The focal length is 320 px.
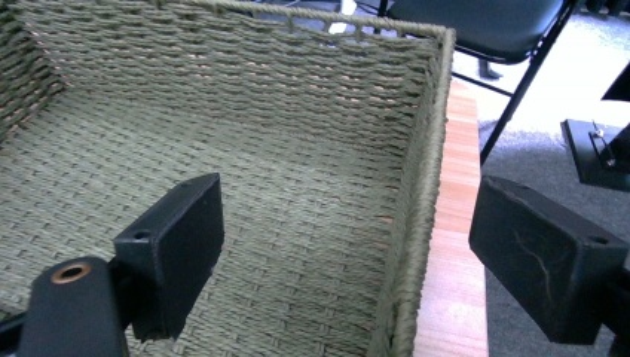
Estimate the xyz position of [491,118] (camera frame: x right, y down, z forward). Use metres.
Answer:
(0.660, -0.224, 1.202)

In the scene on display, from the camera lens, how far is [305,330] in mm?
198

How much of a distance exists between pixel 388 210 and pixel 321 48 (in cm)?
13.0

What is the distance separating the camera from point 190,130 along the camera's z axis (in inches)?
12.25

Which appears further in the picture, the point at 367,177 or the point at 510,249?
the point at 367,177

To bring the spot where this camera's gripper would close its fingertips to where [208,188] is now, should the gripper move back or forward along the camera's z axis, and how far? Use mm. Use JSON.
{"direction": "back", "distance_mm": 25}

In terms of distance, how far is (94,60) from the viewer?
0.305 meters

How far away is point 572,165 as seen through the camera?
3.476 feet

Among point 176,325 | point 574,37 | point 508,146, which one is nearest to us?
point 176,325

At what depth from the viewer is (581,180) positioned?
1.019 m

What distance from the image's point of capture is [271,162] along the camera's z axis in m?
0.283

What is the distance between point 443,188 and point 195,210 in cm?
23.3

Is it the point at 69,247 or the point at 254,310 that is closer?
the point at 254,310

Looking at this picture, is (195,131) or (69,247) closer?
(69,247)

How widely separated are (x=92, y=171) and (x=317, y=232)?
0.680 feet

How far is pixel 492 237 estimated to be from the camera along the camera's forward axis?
88 mm

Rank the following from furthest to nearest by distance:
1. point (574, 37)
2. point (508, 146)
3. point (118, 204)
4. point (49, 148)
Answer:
point (574, 37) > point (508, 146) > point (49, 148) > point (118, 204)

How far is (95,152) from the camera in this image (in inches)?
11.69

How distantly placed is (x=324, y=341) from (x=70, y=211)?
223 millimetres

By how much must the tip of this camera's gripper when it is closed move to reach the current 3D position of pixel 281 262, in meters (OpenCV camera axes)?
(-0.032, 0.052, 0.114)

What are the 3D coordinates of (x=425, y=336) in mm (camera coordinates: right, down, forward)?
(68, 98, 198)

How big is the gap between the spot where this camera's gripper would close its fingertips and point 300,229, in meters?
0.134

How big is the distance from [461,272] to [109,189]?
0.284 m

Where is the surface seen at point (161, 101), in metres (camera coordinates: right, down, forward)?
(-0.154, -0.077, 0.324)

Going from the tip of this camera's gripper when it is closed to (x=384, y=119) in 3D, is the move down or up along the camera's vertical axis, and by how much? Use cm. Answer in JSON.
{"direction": "up", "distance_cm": 5.3}

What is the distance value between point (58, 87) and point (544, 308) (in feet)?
1.449

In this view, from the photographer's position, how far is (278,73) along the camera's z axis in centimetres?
25.6
